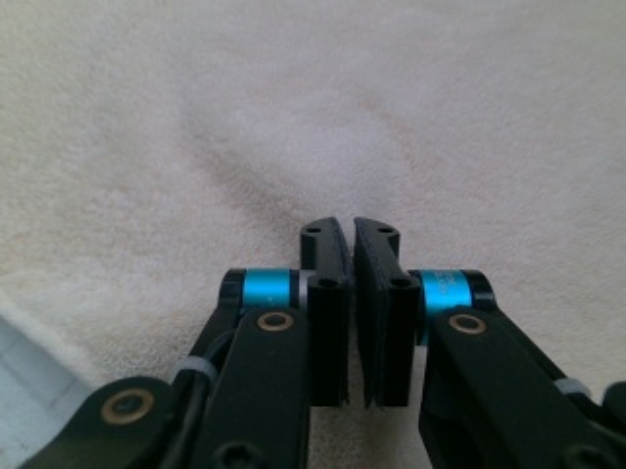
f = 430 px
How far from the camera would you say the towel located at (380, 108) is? 0.165 meters
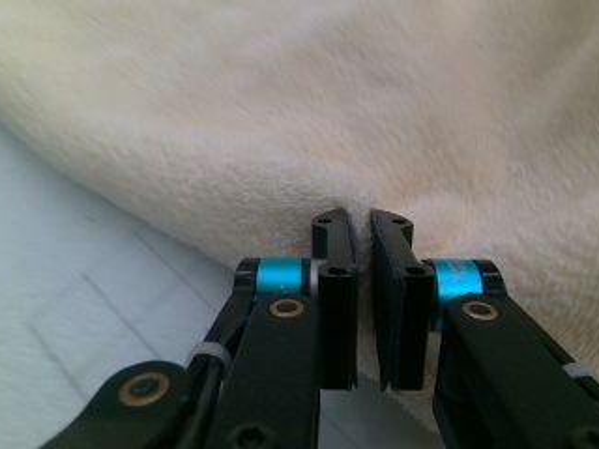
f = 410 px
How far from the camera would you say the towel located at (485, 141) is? 0.139 meters
